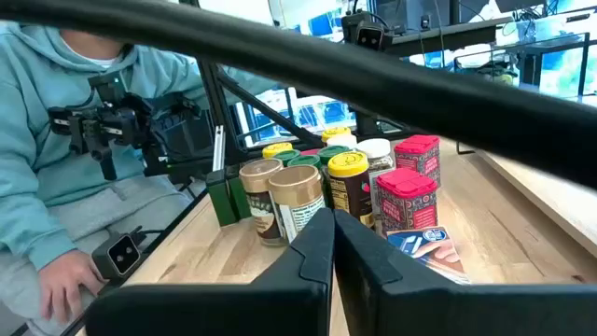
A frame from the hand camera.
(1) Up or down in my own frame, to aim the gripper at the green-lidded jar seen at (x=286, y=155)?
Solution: Down
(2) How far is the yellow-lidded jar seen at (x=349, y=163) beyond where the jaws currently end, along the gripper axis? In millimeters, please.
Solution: 241 mm
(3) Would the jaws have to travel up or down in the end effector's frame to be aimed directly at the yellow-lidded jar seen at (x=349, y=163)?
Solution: Down
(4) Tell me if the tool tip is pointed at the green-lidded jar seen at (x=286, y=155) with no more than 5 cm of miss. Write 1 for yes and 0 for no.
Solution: 0
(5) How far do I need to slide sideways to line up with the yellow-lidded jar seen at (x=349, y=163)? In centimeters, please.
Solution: Right 4.2 cm
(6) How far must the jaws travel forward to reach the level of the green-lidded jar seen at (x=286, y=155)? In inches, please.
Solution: 12.7 in
